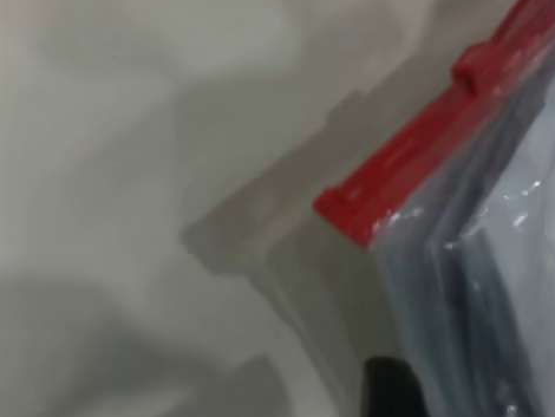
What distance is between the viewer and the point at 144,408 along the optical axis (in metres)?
0.131

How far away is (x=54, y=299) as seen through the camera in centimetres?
12.7

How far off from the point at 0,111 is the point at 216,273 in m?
0.050

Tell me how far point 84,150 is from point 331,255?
60 mm

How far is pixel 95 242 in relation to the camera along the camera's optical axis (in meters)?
0.133

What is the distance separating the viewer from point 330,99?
0.172 metres

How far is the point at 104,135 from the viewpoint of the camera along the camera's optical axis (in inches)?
5.48

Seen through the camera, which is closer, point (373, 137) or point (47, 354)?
point (47, 354)

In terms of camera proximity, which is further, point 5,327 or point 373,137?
point 373,137

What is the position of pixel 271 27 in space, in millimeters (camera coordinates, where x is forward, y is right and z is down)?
(165, -1, -41)

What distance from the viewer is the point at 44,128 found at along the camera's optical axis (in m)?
0.134

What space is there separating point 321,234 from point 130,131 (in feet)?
0.161

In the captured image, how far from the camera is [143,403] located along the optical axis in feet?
0.431

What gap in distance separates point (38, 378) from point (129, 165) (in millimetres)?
43

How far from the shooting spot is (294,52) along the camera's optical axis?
16.8 cm

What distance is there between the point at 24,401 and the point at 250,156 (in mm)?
67

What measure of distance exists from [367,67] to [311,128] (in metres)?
0.026

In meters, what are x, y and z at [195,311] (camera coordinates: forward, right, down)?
(0.140, -0.016, 0.020)

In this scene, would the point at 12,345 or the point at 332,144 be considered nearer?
the point at 12,345

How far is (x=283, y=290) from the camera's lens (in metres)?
0.155

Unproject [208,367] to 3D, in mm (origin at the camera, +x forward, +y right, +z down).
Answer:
(139, -13, 31)
